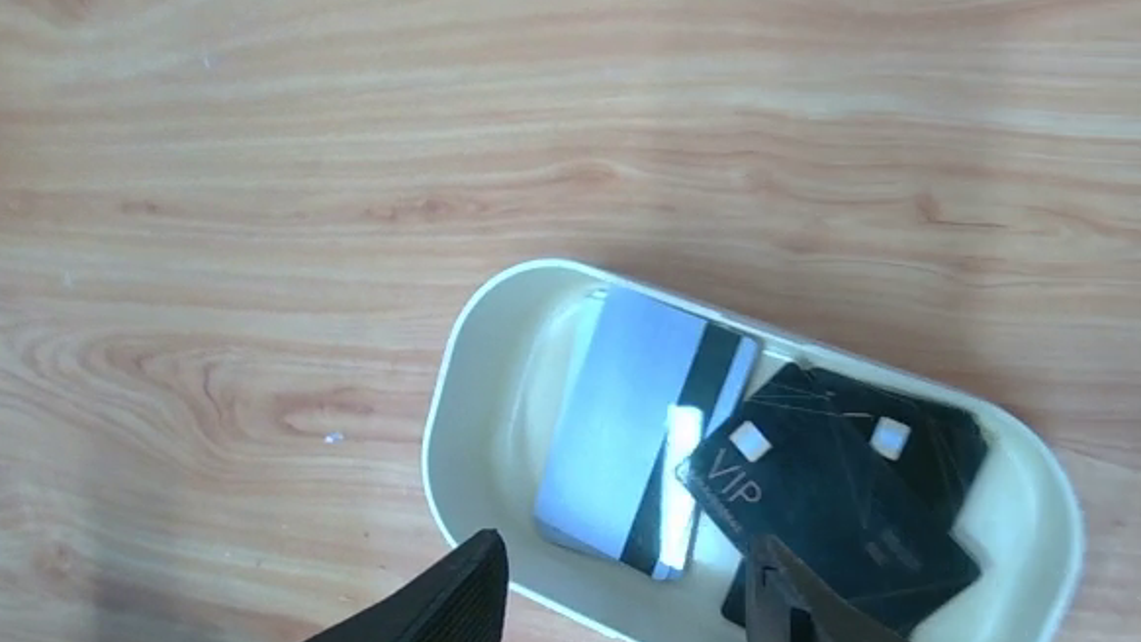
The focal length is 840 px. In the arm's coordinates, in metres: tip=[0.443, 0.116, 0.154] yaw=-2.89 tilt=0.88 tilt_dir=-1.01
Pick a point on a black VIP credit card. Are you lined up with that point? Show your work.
Black VIP credit card: at (785, 476)
Where the gripper would land if lowered vertically: (773, 490)
Error right in the picture ≈ 0.004 m
Error up in the picture ≈ 0.005 m
Picture right, in the arm's axes = (cos(yaw), sin(yaw)) = (cos(-2.89), sin(-2.89)) = (-0.969, -0.249)
Picture up, in the arm's axes = (-sin(yaw), cos(yaw)) = (0.249, -0.969)
Move = error right × picture right + error up × picture up = 0.004 × (-0.969, -0.249) + 0.005 × (0.249, -0.969) = (-0.003, -0.006) m
New position = tip + move = (0.443, 0.116) + (-0.003, -0.006) = (0.440, 0.110) m
Length of the move = √((-0.003)² + (-0.006)²) = 0.007 m
Lined up (within 0.02 m)? 0.007 < 0.02, so yes
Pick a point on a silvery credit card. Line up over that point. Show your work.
Silvery credit card: at (664, 365)
Where the gripper would land if lowered vertically: (773, 490)
Error right in the picture ≈ -0.036 m
Error up in the picture ≈ 0.040 m
Picture right, in the arm's axes = (cos(yaw), sin(yaw)) = (cos(-2.89), sin(-2.89)) = (-0.969, -0.249)
Picture up, in the arm's axes = (-sin(yaw), cos(yaw)) = (0.249, -0.969)
Move = error right × picture right + error up × picture up = -0.036 × (-0.969, -0.249) + 0.040 × (0.249, -0.969) = (0.045, -0.030) m
New position = tip + move = (0.443, 0.116) + (0.045, -0.030) = (0.488, 0.086) m
Length of the move = √(0.045² + (-0.030)²) = 0.054 m
Lined up already (within 0.02 m)? 0.054 ≥ 0.02, so no
